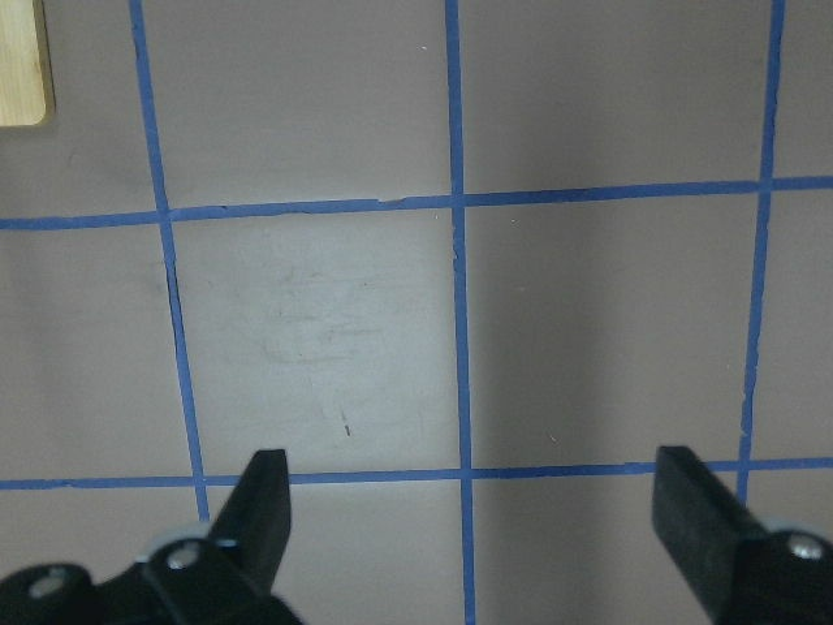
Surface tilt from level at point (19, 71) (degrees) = 1
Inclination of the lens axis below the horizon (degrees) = 77
